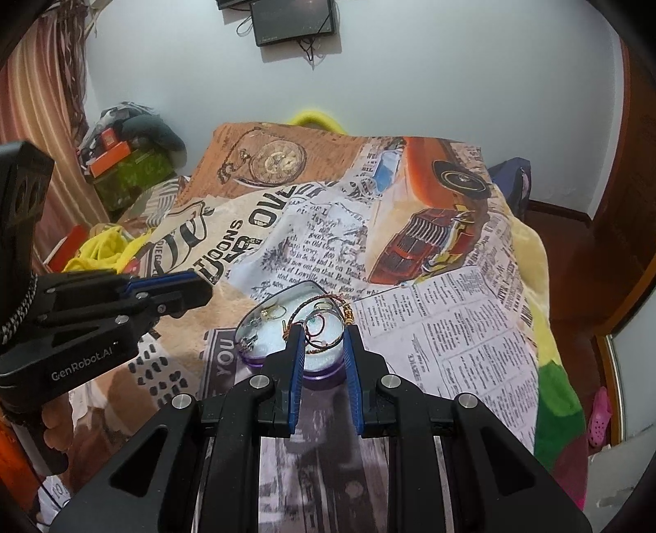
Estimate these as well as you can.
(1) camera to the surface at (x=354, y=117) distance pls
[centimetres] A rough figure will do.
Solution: 114 cm
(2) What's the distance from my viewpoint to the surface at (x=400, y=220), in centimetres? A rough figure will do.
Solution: 32 cm
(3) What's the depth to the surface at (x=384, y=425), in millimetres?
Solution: 64 mm
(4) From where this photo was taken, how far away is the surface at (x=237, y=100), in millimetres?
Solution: 1146 mm
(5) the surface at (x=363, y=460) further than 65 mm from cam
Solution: yes
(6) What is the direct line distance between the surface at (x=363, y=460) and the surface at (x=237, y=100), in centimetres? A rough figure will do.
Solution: 157 cm
